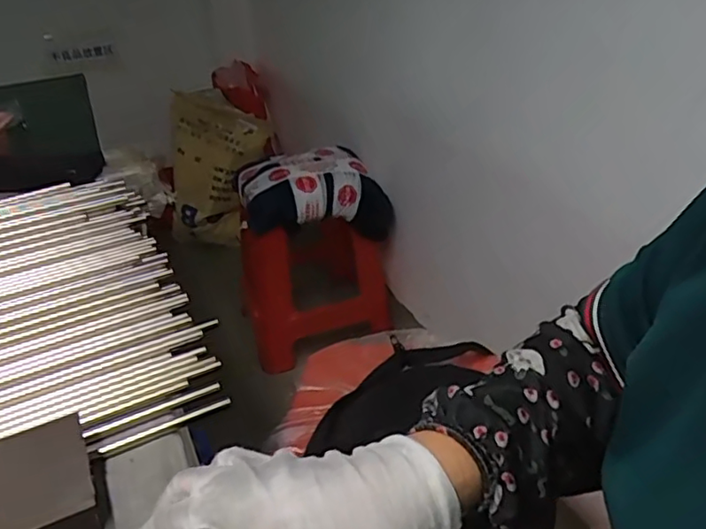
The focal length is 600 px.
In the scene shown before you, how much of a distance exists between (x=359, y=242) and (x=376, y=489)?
1290 millimetres

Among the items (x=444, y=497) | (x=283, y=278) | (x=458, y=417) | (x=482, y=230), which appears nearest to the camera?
(x=444, y=497)

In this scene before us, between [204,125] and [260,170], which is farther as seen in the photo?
[204,125]

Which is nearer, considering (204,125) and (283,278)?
(283,278)

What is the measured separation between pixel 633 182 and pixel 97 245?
179.5 cm

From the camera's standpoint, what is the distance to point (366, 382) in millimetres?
730

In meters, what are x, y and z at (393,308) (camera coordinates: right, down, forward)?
(0.114, 0.122, 1.672)

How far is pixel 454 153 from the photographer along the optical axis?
1.719 meters

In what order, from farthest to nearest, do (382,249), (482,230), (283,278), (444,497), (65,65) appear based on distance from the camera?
(65,65)
(482,230)
(382,249)
(283,278)
(444,497)

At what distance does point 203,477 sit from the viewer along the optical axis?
0.906 ft

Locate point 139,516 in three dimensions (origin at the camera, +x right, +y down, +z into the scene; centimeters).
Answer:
(-11.3, 13.4, 31.5)

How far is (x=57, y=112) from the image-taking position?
113.0 centimetres

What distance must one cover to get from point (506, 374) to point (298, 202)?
43.13 inches

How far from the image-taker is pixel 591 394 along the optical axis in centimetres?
31.4

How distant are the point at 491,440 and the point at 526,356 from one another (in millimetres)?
67

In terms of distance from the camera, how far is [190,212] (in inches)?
79.29

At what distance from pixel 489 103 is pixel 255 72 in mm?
759

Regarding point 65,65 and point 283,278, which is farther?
point 65,65

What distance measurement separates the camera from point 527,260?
1.948 m

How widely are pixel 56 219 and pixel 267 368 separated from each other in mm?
1035

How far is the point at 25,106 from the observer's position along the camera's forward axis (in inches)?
42.91

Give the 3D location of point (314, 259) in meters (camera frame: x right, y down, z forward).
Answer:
(-0.110, -0.014, 1.721)

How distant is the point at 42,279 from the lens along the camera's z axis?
1.701 feet
